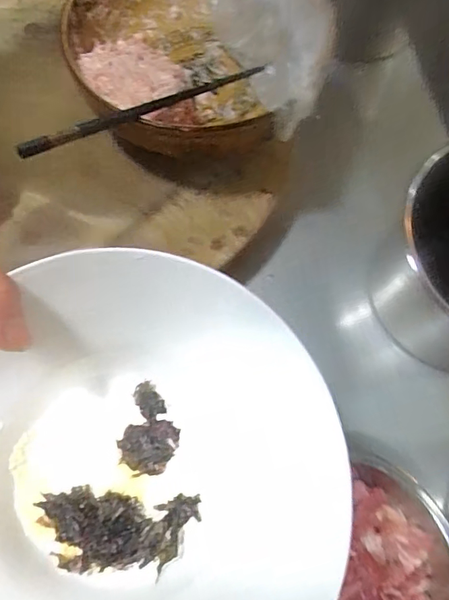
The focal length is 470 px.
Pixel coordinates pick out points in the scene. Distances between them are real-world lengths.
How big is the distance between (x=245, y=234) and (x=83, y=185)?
0.432 ft

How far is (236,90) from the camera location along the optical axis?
1.230 ft

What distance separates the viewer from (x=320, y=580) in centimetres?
20.2

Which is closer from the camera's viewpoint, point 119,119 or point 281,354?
point 281,354

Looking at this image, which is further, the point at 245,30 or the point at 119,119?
the point at 245,30

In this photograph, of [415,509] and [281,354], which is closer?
[281,354]

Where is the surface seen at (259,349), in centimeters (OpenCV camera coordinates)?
(1.8, 2.5, 24.1)

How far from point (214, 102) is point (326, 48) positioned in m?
0.102

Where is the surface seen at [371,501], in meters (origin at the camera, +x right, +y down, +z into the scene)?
(0.097, 0.133, 0.327)

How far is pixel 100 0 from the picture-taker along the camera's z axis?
35.7 cm

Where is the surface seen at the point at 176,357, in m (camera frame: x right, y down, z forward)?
(-0.027, 0.031, 0.261)

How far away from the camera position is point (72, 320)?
0.788ft

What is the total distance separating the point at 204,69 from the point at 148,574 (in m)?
0.366

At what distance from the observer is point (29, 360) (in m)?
0.241

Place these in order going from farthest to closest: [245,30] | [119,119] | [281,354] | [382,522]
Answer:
[245,30], [382,522], [119,119], [281,354]

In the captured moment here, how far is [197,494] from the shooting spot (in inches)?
10.01

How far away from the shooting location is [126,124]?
0.296m

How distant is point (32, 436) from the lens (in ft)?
0.805

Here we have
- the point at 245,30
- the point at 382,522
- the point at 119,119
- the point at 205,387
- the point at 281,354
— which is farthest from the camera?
the point at 245,30

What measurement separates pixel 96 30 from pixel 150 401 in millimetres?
291

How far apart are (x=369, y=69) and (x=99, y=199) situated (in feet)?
0.970

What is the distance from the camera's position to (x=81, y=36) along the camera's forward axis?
346mm
